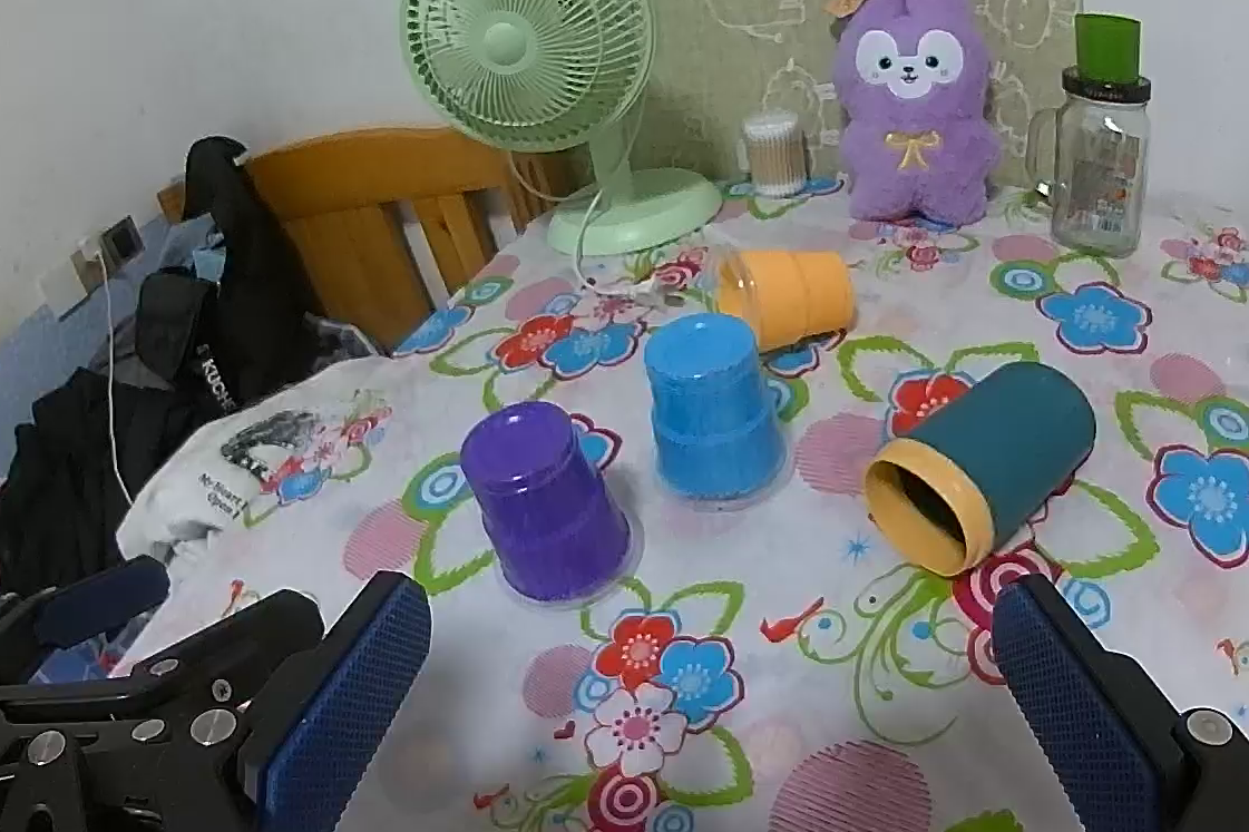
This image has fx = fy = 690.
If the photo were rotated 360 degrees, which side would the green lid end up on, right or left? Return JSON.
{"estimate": "right"}
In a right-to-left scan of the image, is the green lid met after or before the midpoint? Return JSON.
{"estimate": "before"}
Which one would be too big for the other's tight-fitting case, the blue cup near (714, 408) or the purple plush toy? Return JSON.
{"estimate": "the purple plush toy"}
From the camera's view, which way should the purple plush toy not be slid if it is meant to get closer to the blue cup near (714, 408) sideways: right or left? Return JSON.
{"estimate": "right"}
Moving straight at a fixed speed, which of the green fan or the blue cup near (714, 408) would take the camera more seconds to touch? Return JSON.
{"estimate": "the green fan"}
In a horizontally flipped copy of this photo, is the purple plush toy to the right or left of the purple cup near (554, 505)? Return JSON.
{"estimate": "left"}
